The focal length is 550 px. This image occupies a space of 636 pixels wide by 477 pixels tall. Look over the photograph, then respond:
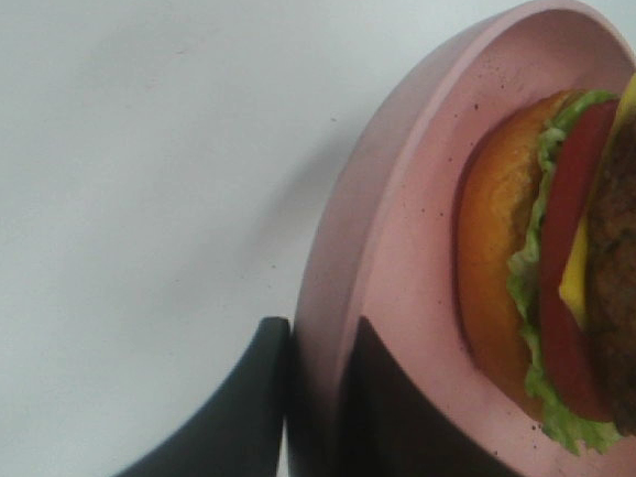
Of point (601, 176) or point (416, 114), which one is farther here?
point (601, 176)

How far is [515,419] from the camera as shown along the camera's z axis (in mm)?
174

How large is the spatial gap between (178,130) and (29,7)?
75 mm

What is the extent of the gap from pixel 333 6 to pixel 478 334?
20.8cm

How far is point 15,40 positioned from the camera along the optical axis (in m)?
0.22

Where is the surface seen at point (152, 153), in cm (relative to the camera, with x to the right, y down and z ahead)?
(-7.5, -3.8, 24.7)

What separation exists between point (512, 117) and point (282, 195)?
0.462ft

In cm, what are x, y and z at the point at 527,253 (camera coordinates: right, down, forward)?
(5.3, 0.4, 14.1)

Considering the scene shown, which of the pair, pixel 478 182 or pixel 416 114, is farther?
pixel 478 182

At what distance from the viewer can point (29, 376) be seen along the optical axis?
0.23 metres

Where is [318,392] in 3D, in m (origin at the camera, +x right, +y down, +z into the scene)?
(0.000, 0.027, 0.097)

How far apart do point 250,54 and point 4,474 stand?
0.21 meters

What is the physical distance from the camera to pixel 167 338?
0.837 ft

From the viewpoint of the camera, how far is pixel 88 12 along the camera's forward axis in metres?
0.23

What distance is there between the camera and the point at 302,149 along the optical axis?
0.29 meters

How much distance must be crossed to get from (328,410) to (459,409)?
0.264ft

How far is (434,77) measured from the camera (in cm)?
10.6

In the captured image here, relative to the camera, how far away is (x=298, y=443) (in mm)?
102

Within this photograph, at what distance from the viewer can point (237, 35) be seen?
0.869ft

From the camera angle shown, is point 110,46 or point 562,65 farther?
point 110,46

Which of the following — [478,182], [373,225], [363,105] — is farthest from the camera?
[363,105]

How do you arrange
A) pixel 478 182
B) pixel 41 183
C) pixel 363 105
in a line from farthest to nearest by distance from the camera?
pixel 363 105 > pixel 41 183 > pixel 478 182

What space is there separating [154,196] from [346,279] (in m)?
0.17
